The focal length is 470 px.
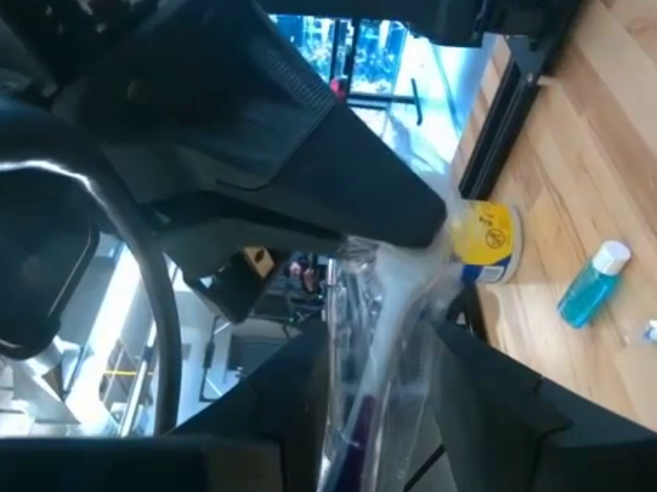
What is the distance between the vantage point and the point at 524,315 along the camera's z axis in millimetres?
546

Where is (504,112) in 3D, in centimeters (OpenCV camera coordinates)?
(23.8, -18.0, 61.9)

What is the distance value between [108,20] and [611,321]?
42.6cm

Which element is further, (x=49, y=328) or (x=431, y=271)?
(x=49, y=328)

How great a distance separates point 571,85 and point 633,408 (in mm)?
323

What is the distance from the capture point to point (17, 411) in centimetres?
313.0

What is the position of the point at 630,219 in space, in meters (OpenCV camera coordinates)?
(0.251, -0.022, 0.376)

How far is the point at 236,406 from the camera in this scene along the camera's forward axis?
6.5cm

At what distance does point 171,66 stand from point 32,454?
0.09 metres

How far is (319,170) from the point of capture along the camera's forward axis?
101mm

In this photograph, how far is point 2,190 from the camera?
0.12m

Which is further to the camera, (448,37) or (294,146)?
(448,37)

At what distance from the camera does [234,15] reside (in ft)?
0.37

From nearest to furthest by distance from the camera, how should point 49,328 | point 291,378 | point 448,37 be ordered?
1. point 291,378
2. point 49,328
3. point 448,37

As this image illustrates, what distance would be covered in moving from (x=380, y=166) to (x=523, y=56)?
0.53 metres

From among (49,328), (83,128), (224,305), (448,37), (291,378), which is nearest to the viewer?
(291,378)

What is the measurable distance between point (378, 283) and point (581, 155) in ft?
1.42

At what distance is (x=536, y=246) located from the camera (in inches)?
20.88

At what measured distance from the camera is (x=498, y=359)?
8.1cm

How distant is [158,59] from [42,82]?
3.3cm

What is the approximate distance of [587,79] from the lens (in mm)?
451

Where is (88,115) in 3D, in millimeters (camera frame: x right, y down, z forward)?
(-49, -26, 95)

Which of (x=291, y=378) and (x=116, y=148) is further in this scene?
(x=116, y=148)
